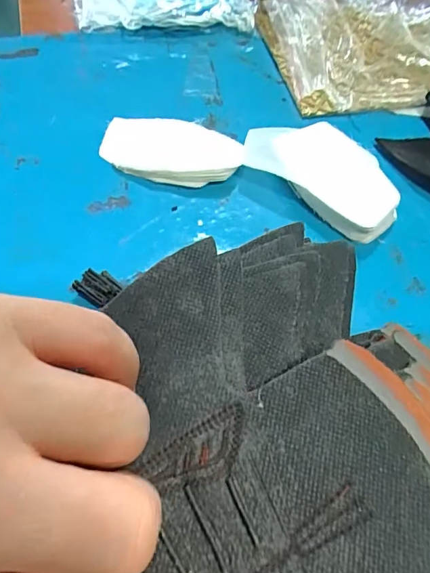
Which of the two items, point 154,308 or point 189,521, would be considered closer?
point 189,521

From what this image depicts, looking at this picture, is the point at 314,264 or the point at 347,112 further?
the point at 347,112

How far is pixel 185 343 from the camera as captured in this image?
152 mm

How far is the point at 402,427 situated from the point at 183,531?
76 millimetres

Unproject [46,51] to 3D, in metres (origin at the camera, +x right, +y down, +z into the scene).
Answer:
(-0.152, -0.211, 0.398)

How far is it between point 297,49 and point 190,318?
33.4 centimetres

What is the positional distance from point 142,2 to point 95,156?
0.185 metres

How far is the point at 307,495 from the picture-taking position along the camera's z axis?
0.437 ft

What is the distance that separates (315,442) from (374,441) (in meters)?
0.019

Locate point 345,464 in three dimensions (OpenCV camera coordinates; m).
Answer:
(0.040, 0.055, 0.138)

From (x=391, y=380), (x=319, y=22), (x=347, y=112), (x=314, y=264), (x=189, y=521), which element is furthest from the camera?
(x=319, y=22)

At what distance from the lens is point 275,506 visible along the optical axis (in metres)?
0.131

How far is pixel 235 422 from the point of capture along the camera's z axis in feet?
0.463

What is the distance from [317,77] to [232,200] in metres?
0.145

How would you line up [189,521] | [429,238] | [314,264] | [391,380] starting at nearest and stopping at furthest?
[189,521] → [391,380] → [314,264] → [429,238]

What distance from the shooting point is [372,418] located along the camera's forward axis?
0.473 feet

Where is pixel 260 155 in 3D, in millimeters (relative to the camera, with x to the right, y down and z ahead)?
(33, -95, 321)

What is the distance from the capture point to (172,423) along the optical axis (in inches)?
5.57

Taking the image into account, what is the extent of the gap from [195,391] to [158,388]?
1.2cm

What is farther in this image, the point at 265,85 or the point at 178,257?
the point at 265,85

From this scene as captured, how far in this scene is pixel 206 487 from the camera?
133 millimetres

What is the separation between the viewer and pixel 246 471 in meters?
0.135

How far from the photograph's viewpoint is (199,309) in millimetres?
158
